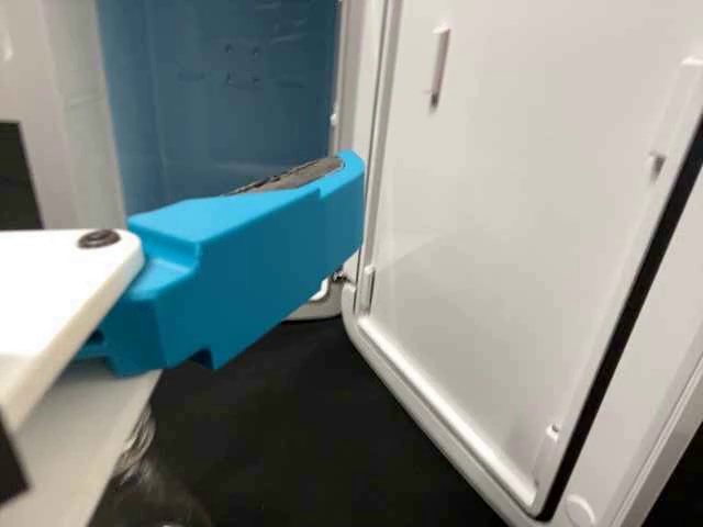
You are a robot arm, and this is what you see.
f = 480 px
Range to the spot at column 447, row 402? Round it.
The range from the camera to the spot at column 447, row 402 is 33cm.

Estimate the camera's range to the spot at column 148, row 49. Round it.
The z-distance from the camera to the spot at column 148, row 49 is 53cm.

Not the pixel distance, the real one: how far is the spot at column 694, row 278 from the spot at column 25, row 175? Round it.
The straight-line distance between the spot at column 694, row 278 and the spot at column 25, row 175 is 45cm.

